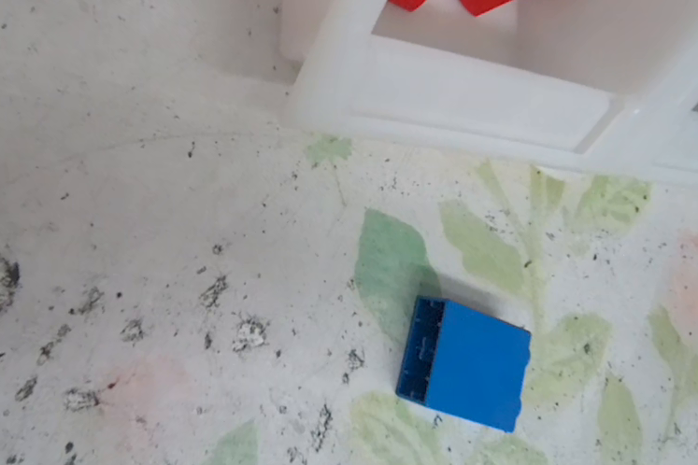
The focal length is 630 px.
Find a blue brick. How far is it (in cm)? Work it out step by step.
Position in the image: (464, 363)
Opposite edges: (407, 345), (522, 379)
Size in the image = sqrt((522 - 407)**2 + (379 - 345)**2) = 120 px
Actual size ~ 3.9 cm
Depth = focal length * actual size / size in the image = 630 * 3.9 / 120 = 20.5 cm
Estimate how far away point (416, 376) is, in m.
0.197
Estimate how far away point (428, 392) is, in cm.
18.8
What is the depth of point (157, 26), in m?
0.173
